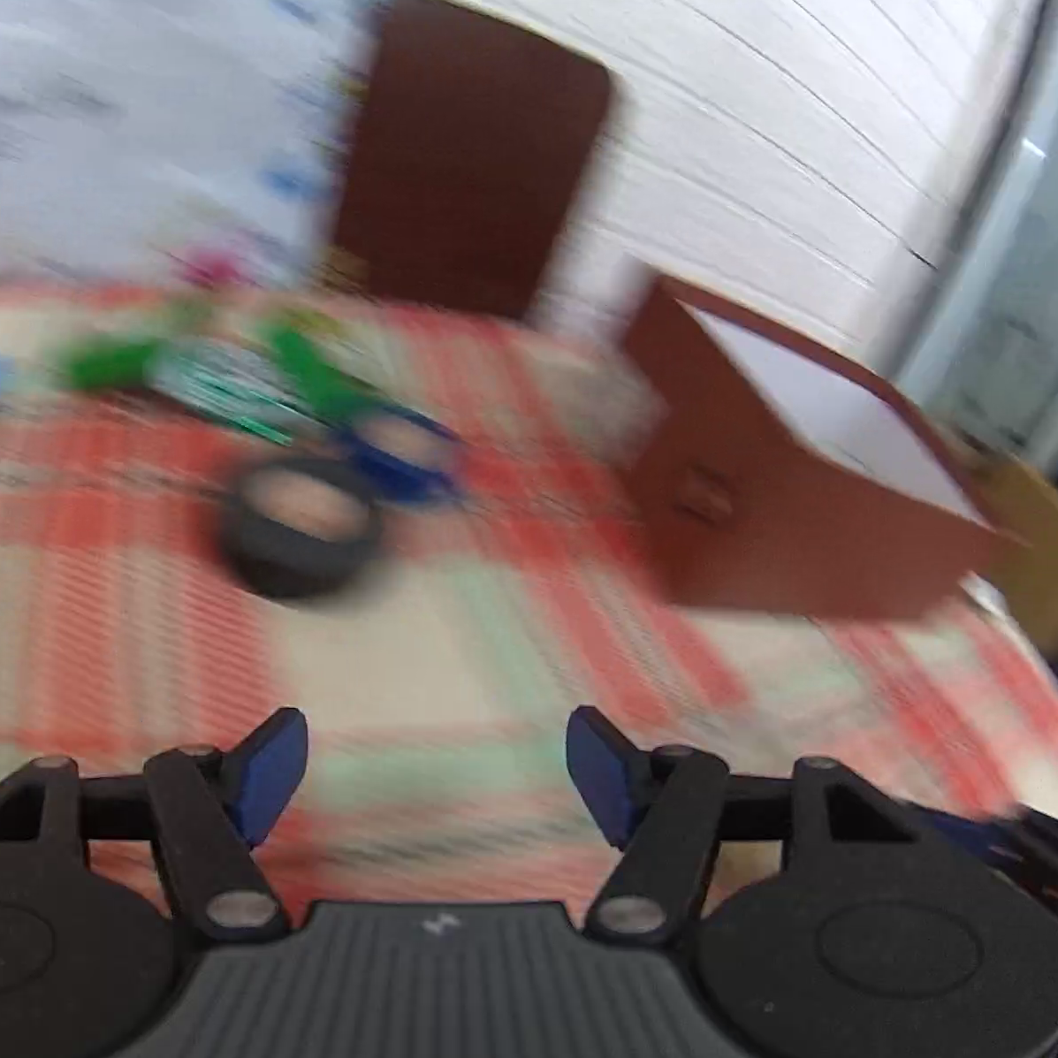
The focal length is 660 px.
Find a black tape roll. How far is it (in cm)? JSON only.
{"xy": [299, 522], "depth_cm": 24.8}
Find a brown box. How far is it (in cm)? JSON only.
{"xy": [785, 482], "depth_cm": 24.9}
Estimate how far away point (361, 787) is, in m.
0.192
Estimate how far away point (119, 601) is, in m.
0.212
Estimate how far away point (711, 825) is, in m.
0.074
